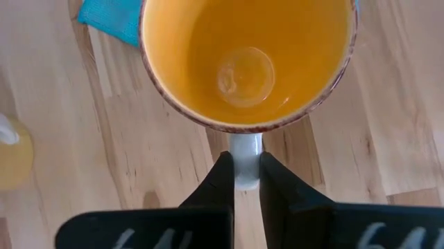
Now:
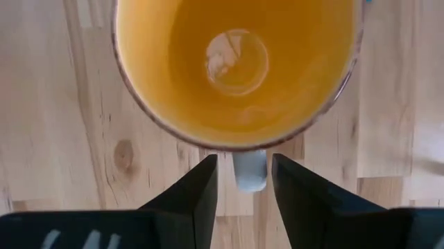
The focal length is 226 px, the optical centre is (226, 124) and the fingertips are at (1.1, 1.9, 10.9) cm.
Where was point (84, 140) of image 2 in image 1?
[114, 196]
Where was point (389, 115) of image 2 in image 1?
[402, 127]
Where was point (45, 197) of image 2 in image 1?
out of view
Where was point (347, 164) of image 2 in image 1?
[372, 182]
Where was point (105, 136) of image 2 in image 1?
[133, 190]
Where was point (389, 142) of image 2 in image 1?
[409, 152]
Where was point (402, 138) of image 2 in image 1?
[423, 146]
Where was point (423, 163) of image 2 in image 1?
out of view
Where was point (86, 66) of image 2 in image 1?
[110, 131]
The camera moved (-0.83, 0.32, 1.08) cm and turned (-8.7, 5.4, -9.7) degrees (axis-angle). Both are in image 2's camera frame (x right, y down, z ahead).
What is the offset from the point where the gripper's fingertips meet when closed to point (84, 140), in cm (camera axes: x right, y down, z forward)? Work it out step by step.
In image 1: (114, 196)
Lens distortion: small
With the camera's turn undone = (114, 196) rotated by (8.7, -5.4, 9.7) degrees = (82, 141)
Disparity in x = 82 - 84 = -2 px, too small to triangulate
Estimated depth ≈ 19.2 cm
Right of the camera = (x - centre x) · depth / focal length = (84 - 226) · 19.2 / 226 = -12.1 cm
Down from the camera = (y - centre y) · depth / focal length = (140 - 124) · 19.2 / 226 = 1.4 cm
Offset = (right, down, depth) - fingertips = (-12.1, 1.4, 19.2) - (1.1, 1.9, 10.9) = (-13.2, -0.5, 8.3) cm
Between the fingers? no
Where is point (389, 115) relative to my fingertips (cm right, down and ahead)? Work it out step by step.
In image 1: (402, 127)
Lens distortion: small
With the camera's turn undone = (402, 127) rotated by (8.7, -5.4, 9.7) degrees = (370, 120)
Disparity in x = 370 - 389 = -19 px
Pixels from centre = 370 - 226 = 144 px
Depth = (focal length · move right - pixels from centre · move ahead) / disparity = (226 · (-0.83) - 144 · 1.08) / (-19) = (-187.58 - 155.52) / (-19) = -343.1 / (-19) = 18.1 cm
Right of the camera = (x - centre x) · depth / focal length = (389 - 226) · 18.1 / 226 = 13.1 cm
Down from the camera = (y - centre y) · depth / focal length = (115 - 124) · 18.1 / 226 = -0.7 cm
Offset = (right, down, depth) - fingertips = (13.1, -0.7, 18.1) - (1.1, 1.9, 10.9) = (12.0, -2.6, 7.2) cm
Between the fingers? no
